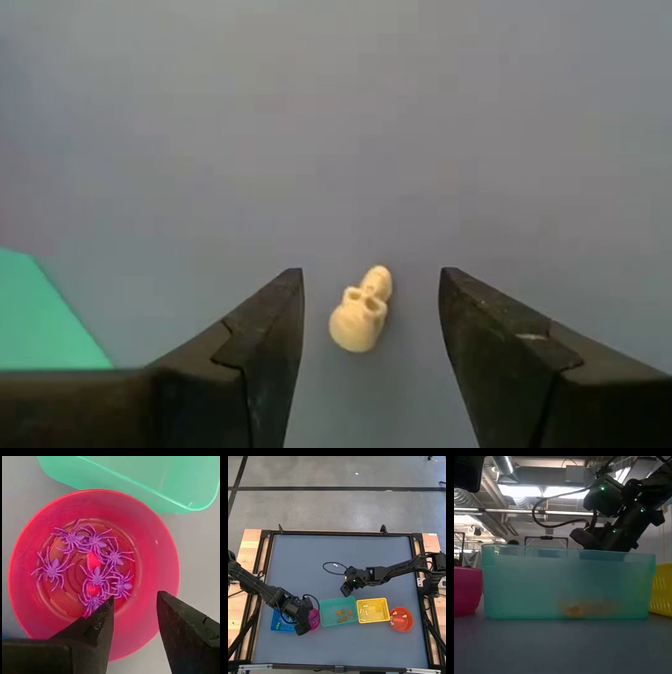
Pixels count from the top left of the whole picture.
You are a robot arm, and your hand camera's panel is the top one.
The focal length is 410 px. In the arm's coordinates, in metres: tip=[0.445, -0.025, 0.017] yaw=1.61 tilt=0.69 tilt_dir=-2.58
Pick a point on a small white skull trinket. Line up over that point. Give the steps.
Small white skull trinket: at (362, 312)
Where the gripper would land: (386, 293)
Error right in the image ≈ -0.006 m
Error up in the image ≈ -0.006 m
Image right, in the arm's axes = (cos(yaw), sin(yaw)) = (cos(1.61), sin(1.61)) = (-0.039, 0.999)
Image up, in the arm's axes = (-sin(yaw), cos(yaw)) = (-0.999, -0.039)
Move = error right × image right + error up × image up = -0.006 × (-0.039, 0.999) + (-0.006) × (-0.999, -0.039) = (0.006, -0.006) m
Goal = tip + move = (0.445, -0.025) + (0.006, -0.006) = (0.451, -0.031) m
Distance to move = √(0.006² + (-0.006)²) = 0.008 m
Lined up to begin with (within 0.02 m)? 0.008 < 0.02, so yes
